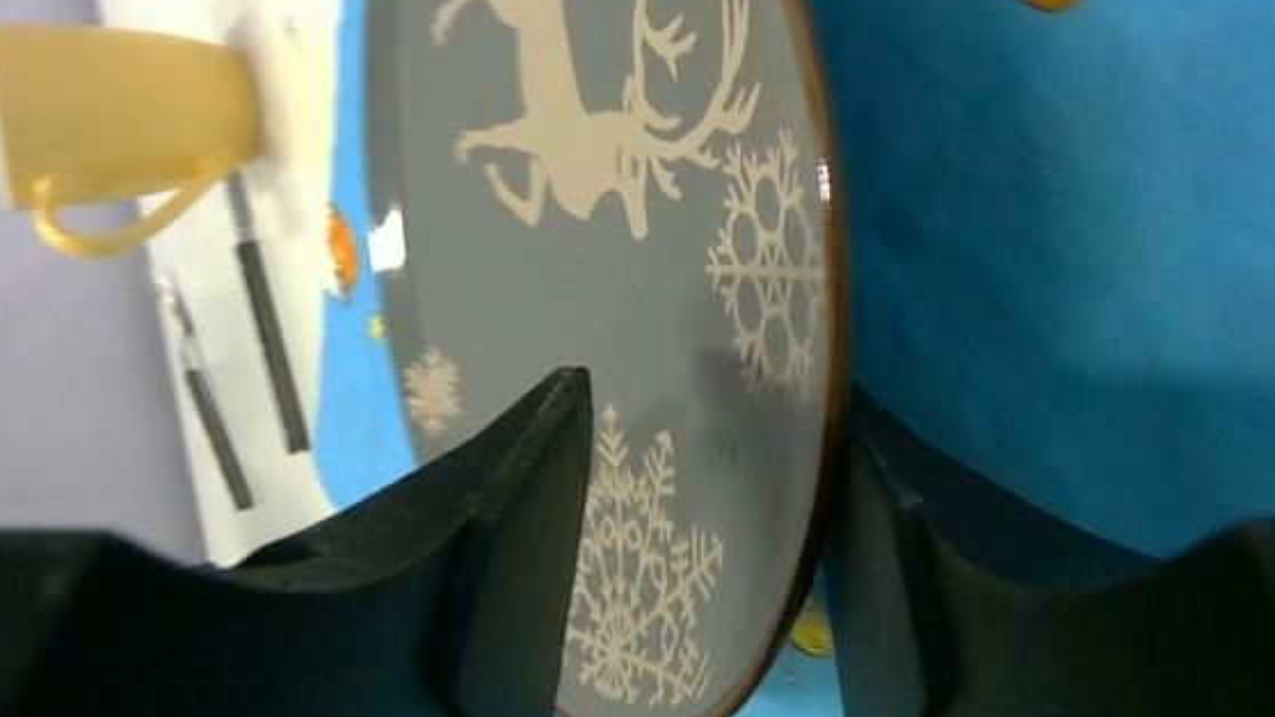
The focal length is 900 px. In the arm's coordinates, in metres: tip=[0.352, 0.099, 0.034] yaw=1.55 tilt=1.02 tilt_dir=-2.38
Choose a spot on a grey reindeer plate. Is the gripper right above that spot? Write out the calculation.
Grey reindeer plate: pixel (604, 160)
Going straight down, the gripper lands at: (738, 374)
Gap right in the image: about -0.045 m
Gap up in the image: about 0.033 m
Image right, in the arm's axes = (cos(yaw), sin(yaw)) = (cos(1.55), sin(1.55)) = (0.021, 1.000)
Image up, in the arm's axes = (-sin(yaw), cos(yaw)) = (-1.000, 0.021)
Move = gap right * image right + gap up * image up = -0.045 * (0.021, 1.000) + 0.033 * (-1.000, 0.021) = (-0.034, -0.044) m
Goal = tip + move = (0.352, 0.099) + (-0.034, -0.044) = (0.318, 0.055) m
Length of the move = sqrt((-0.034)^2 + (-0.044)^2) = 0.056 m
Lined up (within 0.02 m)? 0.056 >= 0.02, so no
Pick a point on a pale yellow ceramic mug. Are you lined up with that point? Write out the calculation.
Pale yellow ceramic mug: pixel (101, 115)
Going straight down, the gripper lands at: (738, 374)
Gap right in the image: about -0.352 m
Gap up in the image: about 0.038 m
Image right, in the arm's axes = (cos(yaw), sin(yaw)) = (cos(1.55), sin(1.55)) = (0.021, 1.000)
Image up, in the arm's axes = (-sin(yaw), cos(yaw)) = (-1.000, 0.021)
Move = gap right * image right + gap up * image up = -0.352 * (0.021, 1.000) + 0.038 * (-1.000, 0.021) = (-0.045, -0.351) m
Goal = tip + move = (0.352, 0.099) + (-0.045, -0.351) = (0.307, -0.252) m
Length of the move = sqrt((-0.045)^2 + (-0.351)^2) = 0.354 m
Lined up (within 0.02 m)? 0.354 >= 0.02, so no
